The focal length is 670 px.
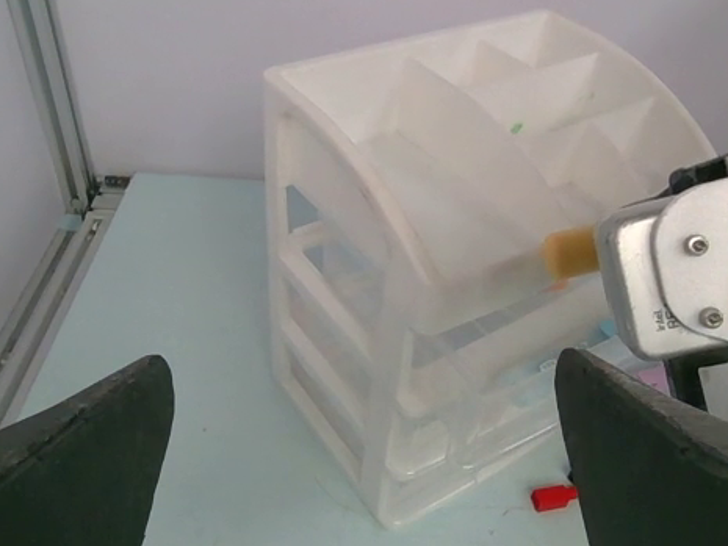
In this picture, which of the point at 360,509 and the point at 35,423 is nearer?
the point at 35,423

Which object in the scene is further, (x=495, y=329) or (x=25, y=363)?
(x=25, y=363)

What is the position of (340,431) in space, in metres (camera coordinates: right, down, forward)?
(-0.017, 0.112, 0.475)

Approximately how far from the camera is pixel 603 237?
0.625 ft

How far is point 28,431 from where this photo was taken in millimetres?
97

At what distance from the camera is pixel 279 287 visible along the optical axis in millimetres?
466

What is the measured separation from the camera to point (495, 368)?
1.246ft

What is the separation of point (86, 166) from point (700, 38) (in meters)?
0.647

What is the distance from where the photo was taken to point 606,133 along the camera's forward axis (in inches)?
16.20

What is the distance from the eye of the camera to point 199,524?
1.489ft

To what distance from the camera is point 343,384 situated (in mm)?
430

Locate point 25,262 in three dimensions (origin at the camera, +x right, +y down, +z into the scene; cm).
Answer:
(-33.5, -1.1, 66.6)

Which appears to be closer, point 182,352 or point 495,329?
point 495,329

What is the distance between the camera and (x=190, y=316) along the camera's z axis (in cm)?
59.8

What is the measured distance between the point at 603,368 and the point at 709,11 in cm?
62.9

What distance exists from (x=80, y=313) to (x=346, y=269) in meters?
0.315

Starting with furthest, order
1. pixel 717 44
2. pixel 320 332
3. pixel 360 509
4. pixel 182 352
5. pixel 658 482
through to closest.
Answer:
pixel 717 44 > pixel 182 352 > pixel 360 509 > pixel 320 332 > pixel 658 482

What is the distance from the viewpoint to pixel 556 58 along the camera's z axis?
1.531 ft

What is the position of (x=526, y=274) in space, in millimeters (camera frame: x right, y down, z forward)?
(83, 1, 344)

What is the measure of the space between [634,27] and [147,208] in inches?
20.34

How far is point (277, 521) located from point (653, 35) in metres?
0.552

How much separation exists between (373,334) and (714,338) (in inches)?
8.79

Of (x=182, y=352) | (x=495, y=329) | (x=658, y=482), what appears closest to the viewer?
(x=658, y=482)
